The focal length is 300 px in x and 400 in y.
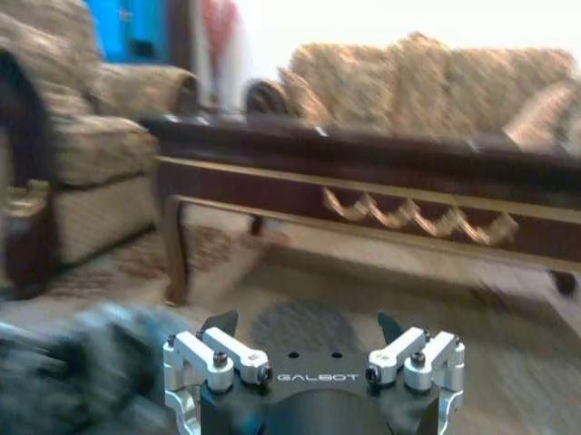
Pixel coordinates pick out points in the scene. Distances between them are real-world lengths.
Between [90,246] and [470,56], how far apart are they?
251.8 centimetres

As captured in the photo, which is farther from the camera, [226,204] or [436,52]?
[436,52]

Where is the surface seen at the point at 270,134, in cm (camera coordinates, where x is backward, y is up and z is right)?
(-81.0, 18.2, -6.6)

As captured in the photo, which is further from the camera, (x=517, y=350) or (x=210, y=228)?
(x=210, y=228)

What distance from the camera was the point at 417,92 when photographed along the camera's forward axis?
2221mm

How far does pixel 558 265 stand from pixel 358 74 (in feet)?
5.894

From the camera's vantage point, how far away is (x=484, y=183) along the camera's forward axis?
685 mm

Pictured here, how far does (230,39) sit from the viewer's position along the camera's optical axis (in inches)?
114.05

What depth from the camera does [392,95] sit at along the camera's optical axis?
223.9 cm

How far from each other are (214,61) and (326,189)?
248.0 centimetres

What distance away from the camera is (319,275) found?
131.0 centimetres

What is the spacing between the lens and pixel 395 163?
0.735 m

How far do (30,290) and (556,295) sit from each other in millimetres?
2084

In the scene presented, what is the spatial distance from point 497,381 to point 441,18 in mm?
2269

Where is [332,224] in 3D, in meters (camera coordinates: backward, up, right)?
(-0.813, -0.004, 0.107)

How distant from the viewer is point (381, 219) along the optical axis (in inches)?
30.63

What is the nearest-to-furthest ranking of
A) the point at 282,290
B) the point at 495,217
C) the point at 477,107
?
1. the point at 495,217
2. the point at 282,290
3. the point at 477,107

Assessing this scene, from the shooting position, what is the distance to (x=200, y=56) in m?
3.038

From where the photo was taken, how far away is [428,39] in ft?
7.450

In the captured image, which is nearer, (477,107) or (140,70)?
(140,70)

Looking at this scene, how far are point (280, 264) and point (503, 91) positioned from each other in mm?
1844

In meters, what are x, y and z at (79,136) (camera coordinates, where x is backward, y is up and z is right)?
(-1.107, 0.245, -0.814)

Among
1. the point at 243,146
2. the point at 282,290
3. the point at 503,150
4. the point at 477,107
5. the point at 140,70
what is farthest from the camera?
the point at 477,107
